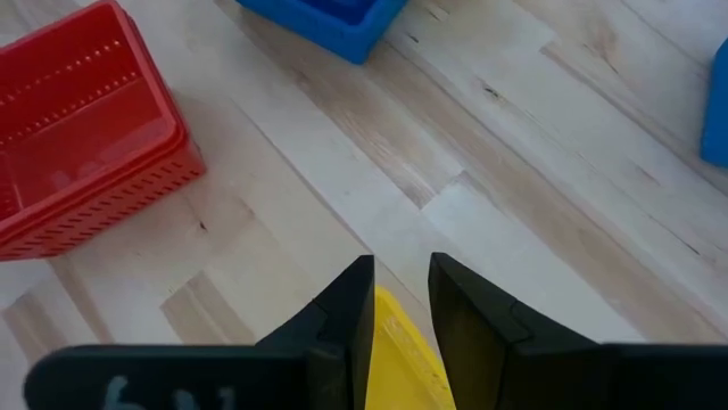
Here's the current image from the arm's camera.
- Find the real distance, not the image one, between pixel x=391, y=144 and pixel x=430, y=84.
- approx. 5.7 cm
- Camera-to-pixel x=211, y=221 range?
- approx. 26.9 cm
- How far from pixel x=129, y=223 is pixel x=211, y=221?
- approx. 6.4 cm
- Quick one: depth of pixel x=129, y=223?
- approx. 27.5 cm
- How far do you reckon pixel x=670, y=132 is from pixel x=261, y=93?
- approx. 30.1 cm
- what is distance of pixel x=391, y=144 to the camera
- approx. 27.4 cm
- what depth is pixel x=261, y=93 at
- approx. 29.5 cm
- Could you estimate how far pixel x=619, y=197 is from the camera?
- approx. 24.9 cm
